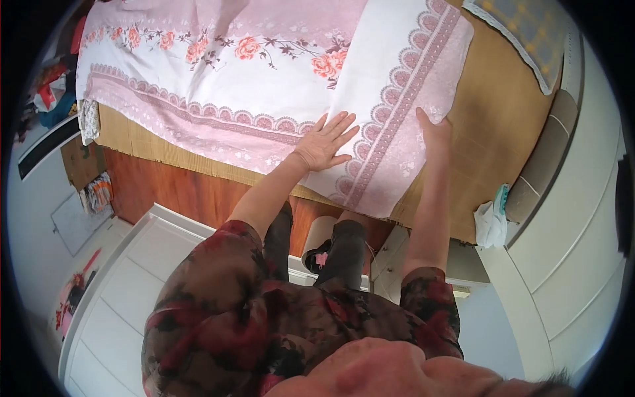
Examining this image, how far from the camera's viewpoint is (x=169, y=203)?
123.8 cm

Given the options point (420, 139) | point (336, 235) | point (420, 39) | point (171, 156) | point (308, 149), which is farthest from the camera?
point (336, 235)

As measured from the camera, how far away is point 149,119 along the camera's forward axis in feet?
1.400

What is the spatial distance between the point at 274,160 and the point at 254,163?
54 mm

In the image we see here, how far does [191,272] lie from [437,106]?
0.514 metres

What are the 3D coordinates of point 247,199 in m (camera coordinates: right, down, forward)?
(-0.124, -0.011, 0.331)

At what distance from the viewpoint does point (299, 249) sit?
1274 millimetres

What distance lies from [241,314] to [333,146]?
38.6 cm

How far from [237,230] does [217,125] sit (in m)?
0.344

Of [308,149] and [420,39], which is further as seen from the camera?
[308,149]

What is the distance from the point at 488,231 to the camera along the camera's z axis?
53.4cm

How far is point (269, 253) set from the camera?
23.13 inches

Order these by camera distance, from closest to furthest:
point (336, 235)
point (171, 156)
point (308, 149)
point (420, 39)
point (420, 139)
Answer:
point (420, 39) < point (420, 139) < point (308, 149) < point (171, 156) < point (336, 235)

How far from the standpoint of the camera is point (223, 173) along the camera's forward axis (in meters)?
0.563

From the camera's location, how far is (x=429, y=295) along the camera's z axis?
0.863ft

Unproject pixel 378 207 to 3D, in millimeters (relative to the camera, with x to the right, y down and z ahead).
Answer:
(144, 3, 494)

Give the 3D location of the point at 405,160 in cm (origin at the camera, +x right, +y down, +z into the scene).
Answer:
(18.8, -10.1, 41.7)

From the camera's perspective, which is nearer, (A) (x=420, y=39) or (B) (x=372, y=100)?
(A) (x=420, y=39)

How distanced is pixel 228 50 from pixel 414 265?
61.6cm

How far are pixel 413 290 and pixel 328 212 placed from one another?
793mm

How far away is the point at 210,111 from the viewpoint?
0.435 metres

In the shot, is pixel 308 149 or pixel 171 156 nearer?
pixel 308 149

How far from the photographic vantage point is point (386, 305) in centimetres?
28.4
